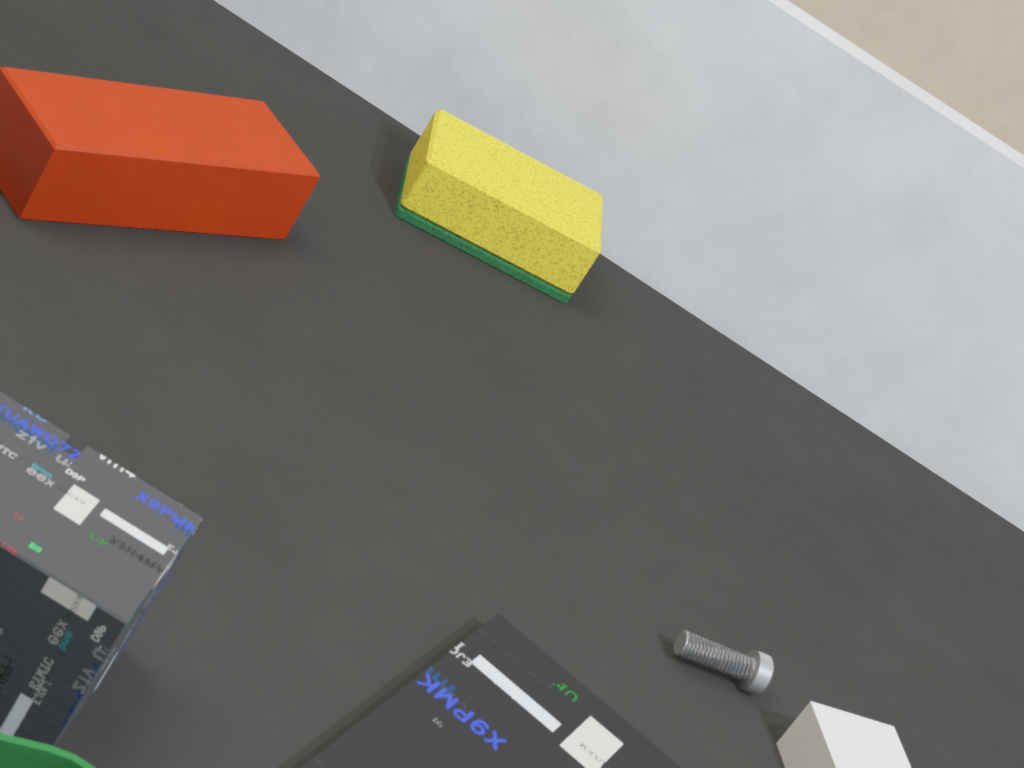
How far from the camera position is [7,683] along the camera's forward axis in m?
0.767

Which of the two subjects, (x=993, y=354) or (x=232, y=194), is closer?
(x=232, y=194)

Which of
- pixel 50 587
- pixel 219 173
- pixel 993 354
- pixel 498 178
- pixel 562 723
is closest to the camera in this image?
pixel 50 587

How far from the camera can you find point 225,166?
3.539 ft

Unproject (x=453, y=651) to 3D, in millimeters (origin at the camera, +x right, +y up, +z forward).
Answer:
(-23, -106, 923)

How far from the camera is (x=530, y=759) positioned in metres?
0.894

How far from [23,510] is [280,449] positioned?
9.47 inches

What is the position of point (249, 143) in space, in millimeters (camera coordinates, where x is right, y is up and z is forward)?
(-125, 114, 1106)

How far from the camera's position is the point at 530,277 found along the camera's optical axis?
4.055 feet

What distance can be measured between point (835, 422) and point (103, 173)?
0.465m

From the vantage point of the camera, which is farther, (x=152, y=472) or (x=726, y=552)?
(x=726, y=552)

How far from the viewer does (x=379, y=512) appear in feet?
3.270

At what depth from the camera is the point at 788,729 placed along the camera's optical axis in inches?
39.79

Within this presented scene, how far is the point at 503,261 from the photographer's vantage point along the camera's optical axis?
4.044 feet

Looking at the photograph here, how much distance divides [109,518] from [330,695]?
0.140 m

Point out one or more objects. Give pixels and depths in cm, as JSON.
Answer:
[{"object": "block", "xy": [147, 157], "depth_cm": 104.7}, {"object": "bolt", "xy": [727, 661], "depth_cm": 102.3}]

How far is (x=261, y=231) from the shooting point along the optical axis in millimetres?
1125

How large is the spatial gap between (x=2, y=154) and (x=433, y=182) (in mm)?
253
